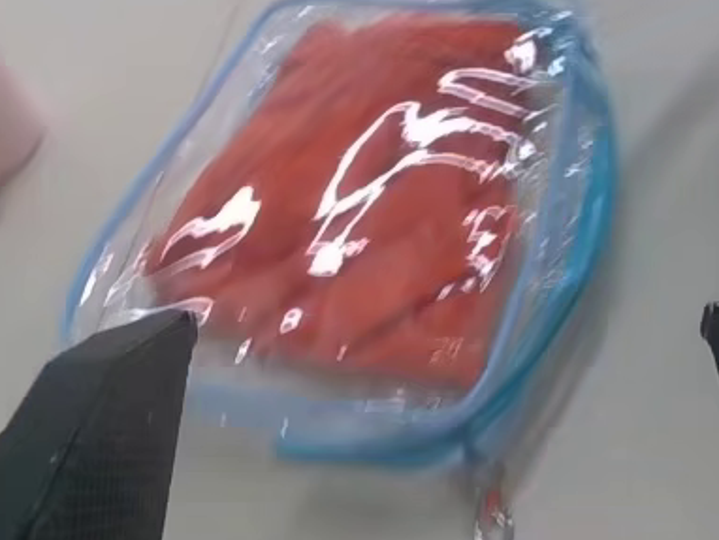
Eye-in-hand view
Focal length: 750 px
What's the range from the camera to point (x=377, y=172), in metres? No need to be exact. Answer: 0.29m
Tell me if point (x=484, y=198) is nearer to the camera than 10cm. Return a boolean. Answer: False
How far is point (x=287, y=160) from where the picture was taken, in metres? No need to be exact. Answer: 0.31m
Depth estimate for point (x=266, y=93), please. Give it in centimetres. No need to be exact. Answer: 35cm
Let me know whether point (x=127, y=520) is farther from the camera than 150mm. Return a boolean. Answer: False
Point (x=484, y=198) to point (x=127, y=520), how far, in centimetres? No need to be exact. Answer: 22cm
